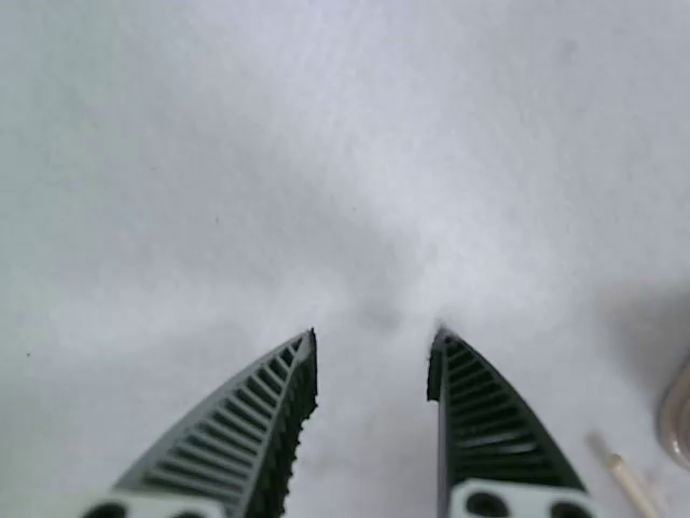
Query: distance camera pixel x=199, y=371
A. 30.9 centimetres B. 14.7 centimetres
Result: B
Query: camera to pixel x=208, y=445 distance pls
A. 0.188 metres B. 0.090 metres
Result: B
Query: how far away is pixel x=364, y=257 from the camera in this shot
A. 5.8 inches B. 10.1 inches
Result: A
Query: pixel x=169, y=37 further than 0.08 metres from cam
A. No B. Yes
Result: B
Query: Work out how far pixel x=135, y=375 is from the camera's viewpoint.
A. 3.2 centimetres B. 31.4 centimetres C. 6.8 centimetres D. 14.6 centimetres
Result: D
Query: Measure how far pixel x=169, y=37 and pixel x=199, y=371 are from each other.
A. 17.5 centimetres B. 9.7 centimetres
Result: B
